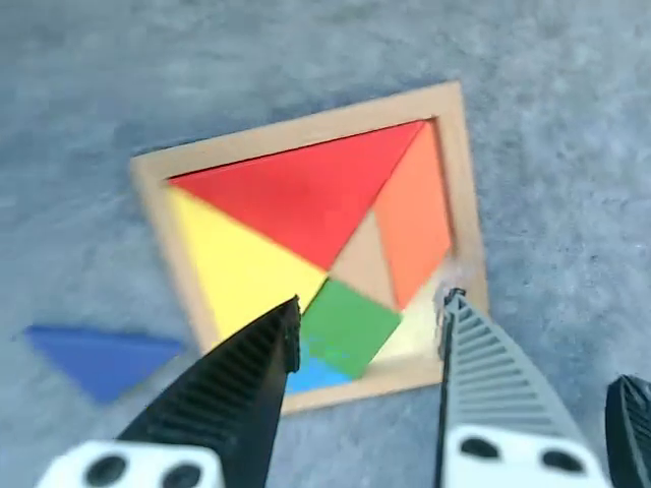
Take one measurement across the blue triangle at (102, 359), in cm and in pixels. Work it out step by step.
Actual size ≈ 3.3 cm
Edge pixels: (99, 402), (105, 328)
Apparent size = √((105 − 99)² + (402 − 328)²) = 74 px
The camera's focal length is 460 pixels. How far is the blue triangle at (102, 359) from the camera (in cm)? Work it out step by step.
Depth = focal length × actual size ÷ apparent size = 460 × 3.3 ÷ 74 = 20.5 cm
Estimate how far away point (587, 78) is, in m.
0.167
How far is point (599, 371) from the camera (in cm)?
20.7
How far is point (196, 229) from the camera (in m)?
0.174
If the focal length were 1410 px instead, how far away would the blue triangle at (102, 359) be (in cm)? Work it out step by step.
Depth = focal length × actual size ÷ apparent size = 1410 × 3.3 ÷ 74 = 62.9 cm
